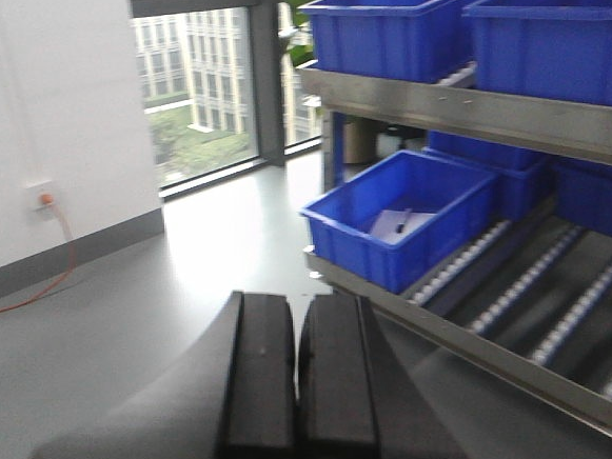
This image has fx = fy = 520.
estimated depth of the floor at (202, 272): 1.93 meters
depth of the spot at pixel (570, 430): 1.23 meters
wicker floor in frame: no
